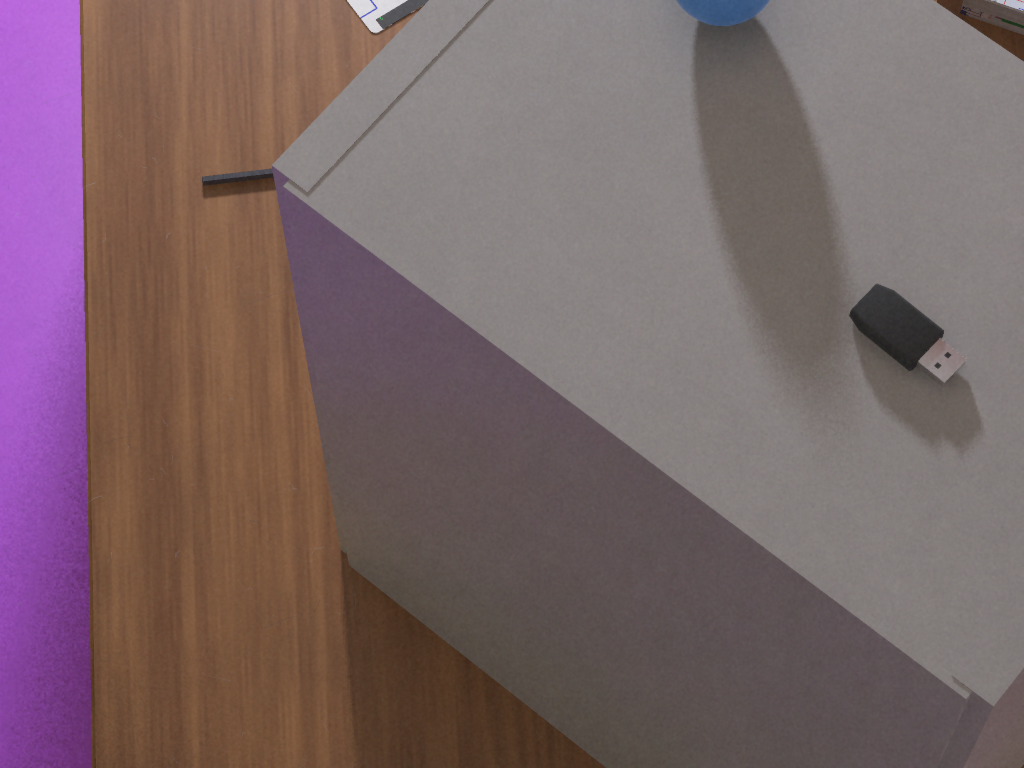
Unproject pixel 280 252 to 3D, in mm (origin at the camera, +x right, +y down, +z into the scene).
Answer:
(-115, -65, 1477)

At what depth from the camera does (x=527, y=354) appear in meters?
1.020

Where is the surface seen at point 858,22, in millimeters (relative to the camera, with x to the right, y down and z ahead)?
(125, -130, 1070)

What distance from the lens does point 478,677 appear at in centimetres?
139.0

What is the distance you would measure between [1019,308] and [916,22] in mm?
117

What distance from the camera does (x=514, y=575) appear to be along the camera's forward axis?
1.228 m

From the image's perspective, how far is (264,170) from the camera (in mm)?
1490

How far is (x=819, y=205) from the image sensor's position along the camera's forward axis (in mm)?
1041

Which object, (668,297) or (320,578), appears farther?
(320,578)

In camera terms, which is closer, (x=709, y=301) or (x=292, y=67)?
(x=709, y=301)

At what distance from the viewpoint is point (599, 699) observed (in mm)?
1287

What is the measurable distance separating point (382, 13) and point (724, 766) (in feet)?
1.585

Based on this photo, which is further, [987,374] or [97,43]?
[97,43]

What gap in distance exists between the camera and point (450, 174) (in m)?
1.047

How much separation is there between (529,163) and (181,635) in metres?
0.433

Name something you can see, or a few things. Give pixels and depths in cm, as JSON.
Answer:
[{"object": "plug", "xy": [906, 334], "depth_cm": 101.4}]

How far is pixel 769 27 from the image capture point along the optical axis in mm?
1069

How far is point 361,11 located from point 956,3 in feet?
1.004
